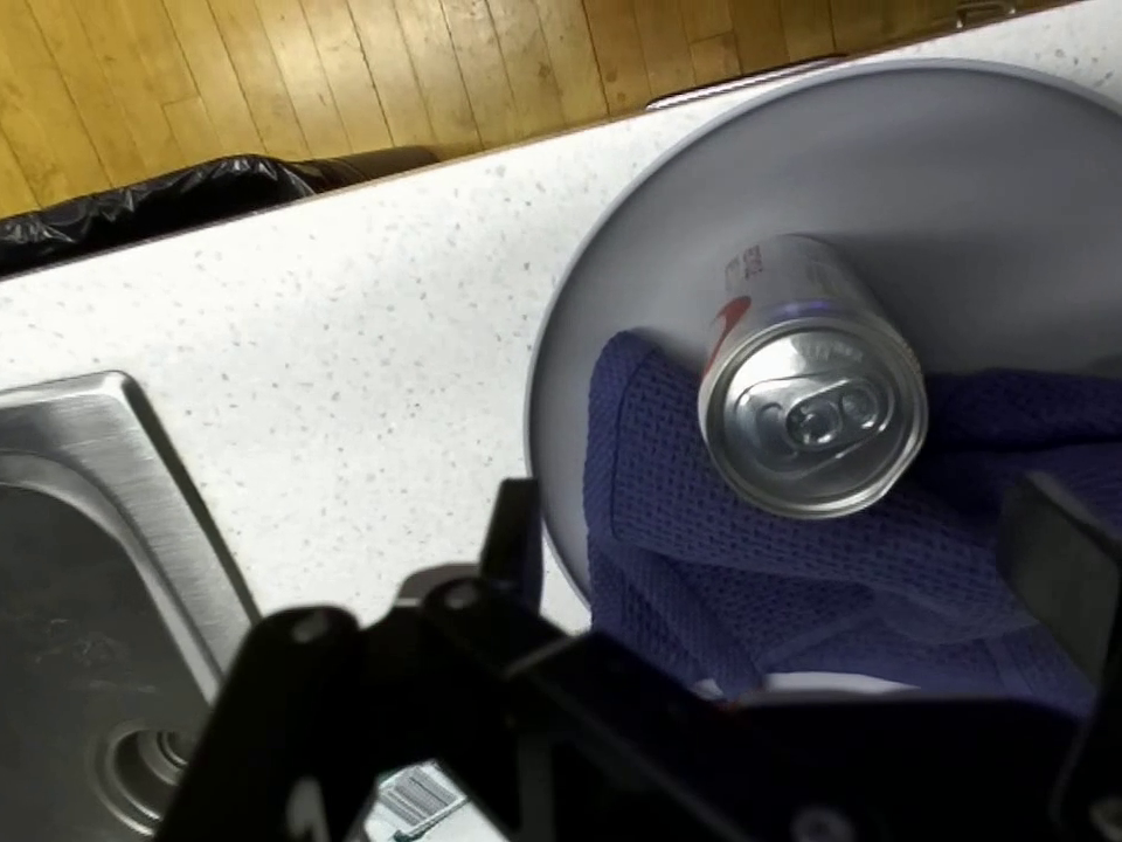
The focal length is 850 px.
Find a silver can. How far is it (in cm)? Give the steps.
Pixel: (814, 413)
Edges: (708, 358), (926, 404)
Apparent size = sqrt((926 - 708)**2 + (404 - 358)**2) = 223 px
True size ~ 5.4 cm
Distance from the camera = focal length * true size / apparent size = 850 * 5.4 / 223 = 20.6 cm
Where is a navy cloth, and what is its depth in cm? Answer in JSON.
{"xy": [746, 594], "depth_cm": 35.0}
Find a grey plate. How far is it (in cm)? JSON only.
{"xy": [1026, 220], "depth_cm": 28.8}
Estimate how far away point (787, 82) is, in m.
0.268
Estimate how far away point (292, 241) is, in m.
0.315
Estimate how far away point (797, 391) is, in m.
0.210
